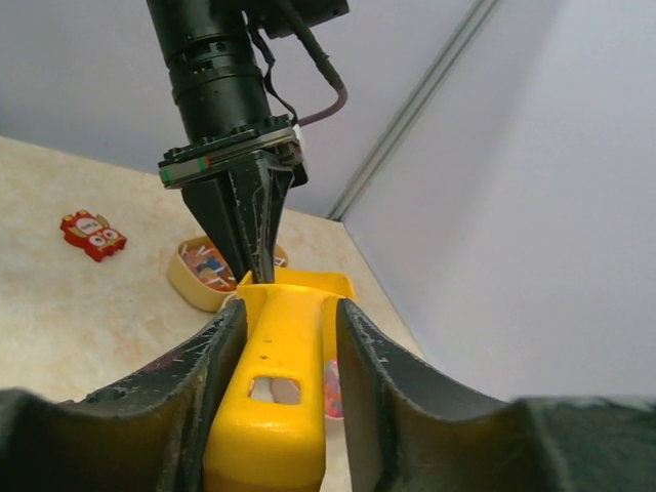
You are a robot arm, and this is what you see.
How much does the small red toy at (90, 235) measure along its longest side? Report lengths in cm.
7.4 cm
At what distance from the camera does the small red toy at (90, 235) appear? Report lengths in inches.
21.3 in
